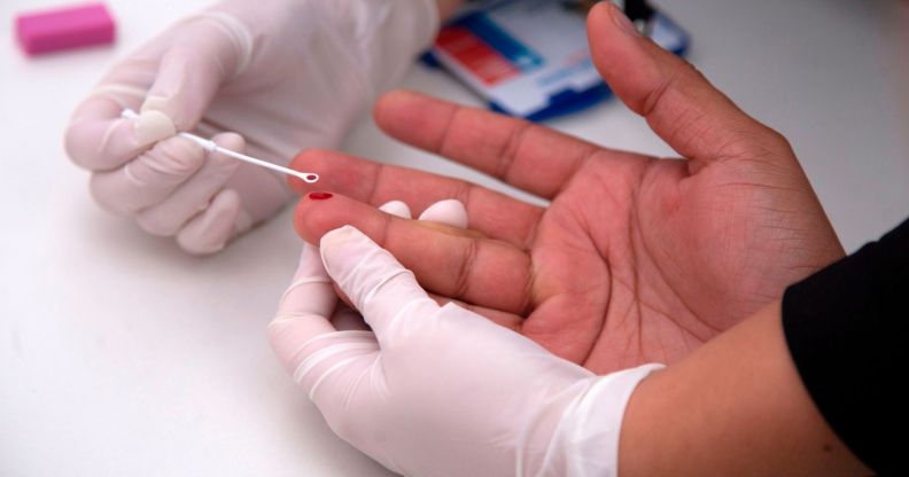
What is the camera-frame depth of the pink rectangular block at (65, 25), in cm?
69.2
